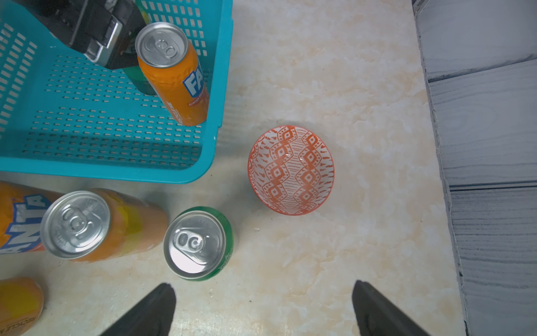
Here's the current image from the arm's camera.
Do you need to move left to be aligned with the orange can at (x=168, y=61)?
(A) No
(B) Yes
(B) Yes
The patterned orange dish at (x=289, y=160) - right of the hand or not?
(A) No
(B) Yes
(B) Yes
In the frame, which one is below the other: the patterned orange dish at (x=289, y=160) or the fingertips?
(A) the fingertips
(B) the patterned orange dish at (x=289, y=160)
(A) the fingertips
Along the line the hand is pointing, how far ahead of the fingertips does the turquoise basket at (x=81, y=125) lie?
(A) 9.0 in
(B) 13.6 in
(A) 9.0 in
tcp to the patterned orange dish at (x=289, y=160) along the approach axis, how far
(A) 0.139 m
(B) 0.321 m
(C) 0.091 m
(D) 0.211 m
(D) 0.211 m
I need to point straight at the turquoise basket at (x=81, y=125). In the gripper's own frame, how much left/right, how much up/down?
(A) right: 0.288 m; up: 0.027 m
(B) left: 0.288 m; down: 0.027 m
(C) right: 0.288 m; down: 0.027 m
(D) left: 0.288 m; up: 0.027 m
(D) left: 0.288 m; up: 0.027 m
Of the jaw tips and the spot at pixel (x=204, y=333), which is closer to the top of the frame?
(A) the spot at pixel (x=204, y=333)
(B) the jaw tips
(B) the jaw tips
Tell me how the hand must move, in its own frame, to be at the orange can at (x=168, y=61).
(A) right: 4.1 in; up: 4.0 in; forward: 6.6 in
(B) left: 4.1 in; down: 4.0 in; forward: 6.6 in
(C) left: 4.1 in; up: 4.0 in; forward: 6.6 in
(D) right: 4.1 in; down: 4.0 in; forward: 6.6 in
(C) left: 4.1 in; up: 4.0 in; forward: 6.6 in
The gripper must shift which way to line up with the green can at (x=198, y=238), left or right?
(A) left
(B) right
(A) left
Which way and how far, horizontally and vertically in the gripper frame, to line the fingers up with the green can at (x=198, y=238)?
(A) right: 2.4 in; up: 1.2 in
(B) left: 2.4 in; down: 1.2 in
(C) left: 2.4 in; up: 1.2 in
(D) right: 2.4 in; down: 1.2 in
(B) left: 2.4 in; down: 1.2 in
